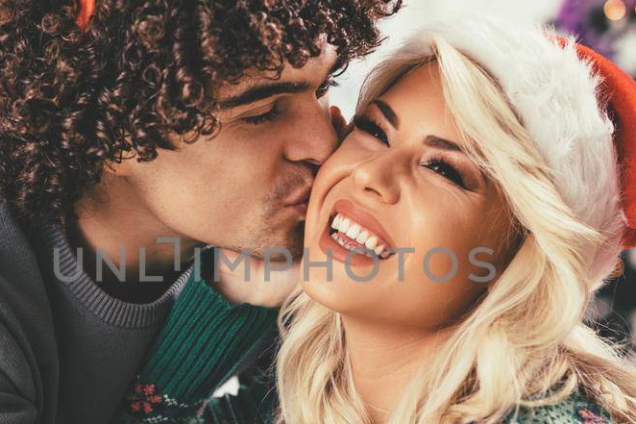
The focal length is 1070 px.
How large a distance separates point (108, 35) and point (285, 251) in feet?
1.17

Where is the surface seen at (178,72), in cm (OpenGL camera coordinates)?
(-16, 16, -123)

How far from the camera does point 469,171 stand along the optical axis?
1235 mm

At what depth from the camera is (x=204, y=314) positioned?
54.7 inches

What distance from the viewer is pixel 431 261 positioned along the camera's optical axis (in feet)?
3.96

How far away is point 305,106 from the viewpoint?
4.40 ft

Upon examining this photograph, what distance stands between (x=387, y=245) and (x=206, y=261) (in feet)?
1.15

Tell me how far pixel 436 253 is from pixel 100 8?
1.61 ft

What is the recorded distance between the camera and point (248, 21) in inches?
48.7

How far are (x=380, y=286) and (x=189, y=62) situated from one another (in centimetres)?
34

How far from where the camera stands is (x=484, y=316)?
4.07ft

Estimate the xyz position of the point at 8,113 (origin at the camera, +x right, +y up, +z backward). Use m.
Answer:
(-0.38, 0.12, -1.29)

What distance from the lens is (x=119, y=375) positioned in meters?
1.35

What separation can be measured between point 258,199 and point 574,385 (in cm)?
43

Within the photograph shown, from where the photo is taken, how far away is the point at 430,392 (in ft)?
4.05

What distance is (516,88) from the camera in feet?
4.02

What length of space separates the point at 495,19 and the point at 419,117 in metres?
0.16

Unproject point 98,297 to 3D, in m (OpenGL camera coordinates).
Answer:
(-0.28, -0.11, -1.32)
